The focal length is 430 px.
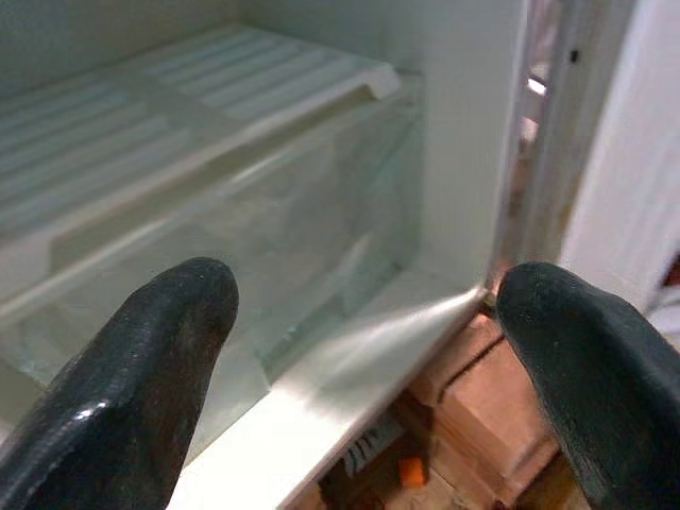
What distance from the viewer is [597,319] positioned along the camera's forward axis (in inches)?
2.73

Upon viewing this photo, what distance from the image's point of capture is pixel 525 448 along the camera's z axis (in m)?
0.403

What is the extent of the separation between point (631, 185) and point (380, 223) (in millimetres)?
207

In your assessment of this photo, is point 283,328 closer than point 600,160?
No

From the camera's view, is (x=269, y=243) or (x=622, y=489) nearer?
(x=622, y=489)

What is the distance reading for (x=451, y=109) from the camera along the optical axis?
36.9cm

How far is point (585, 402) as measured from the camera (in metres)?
0.072

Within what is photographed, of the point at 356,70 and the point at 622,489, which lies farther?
the point at 356,70

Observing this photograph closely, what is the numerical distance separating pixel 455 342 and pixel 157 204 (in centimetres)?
34.7

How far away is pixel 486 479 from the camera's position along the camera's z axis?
466mm

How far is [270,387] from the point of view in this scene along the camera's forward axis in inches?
15.56

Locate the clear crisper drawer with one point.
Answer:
(267, 244)

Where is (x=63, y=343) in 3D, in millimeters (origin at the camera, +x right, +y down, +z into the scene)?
(-152, 49, 235)

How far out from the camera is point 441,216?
45.2 centimetres

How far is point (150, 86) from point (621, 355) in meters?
0.344

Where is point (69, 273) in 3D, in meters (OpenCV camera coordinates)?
(-0.140, 0.010, 0.221)

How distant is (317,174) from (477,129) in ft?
0.478

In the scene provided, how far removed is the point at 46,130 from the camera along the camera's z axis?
0.285 meters
